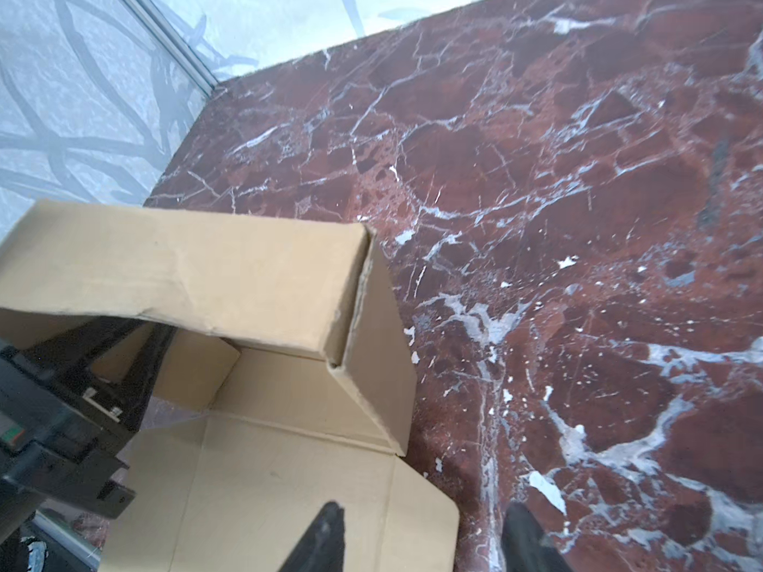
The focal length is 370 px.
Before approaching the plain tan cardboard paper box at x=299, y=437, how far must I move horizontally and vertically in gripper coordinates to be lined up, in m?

left 0.078 m; down 0.096 m

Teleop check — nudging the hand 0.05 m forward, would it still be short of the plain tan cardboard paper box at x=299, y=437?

yes

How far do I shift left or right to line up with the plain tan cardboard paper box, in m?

left 0.078 m

